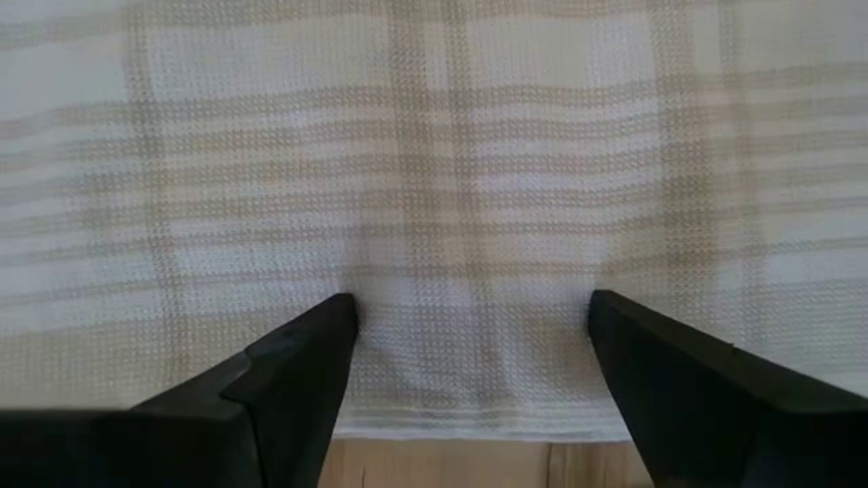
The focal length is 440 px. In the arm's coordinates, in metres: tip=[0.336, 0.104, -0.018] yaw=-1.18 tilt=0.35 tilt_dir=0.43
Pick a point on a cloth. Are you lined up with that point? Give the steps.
Cloth: pixel (465, 160)
Where the gripper would land: (476, 320)
Offset right in the picture ≈ -0.004 m
Offset up in the picture ≈ 0.038 m
Picture right, in the arm's axes = (cos(yaw), sin(yaw)) = (cos(-1.18), sin(-1.18)) = (0.381, -0.925)
Picture up, in the arm's axes = (-sin(yaw), cos(yaw)) = (0.925, 0.381)
Move = offset right × picture right + offset up × picture up = -0.004 × (0.381, -0.925) + 0.038 × (0.925, 0.381) = (0.034, 0.018) m
New position = tip + move = (0.336, 0.104) + (0.034, 0.018) = (0.370, 0.122) m
Distance to move = √(0.034² + 0.018²) = 0.038 m
Lined up (within 0.02 m)? 0.038 ≥ 0.02, so no
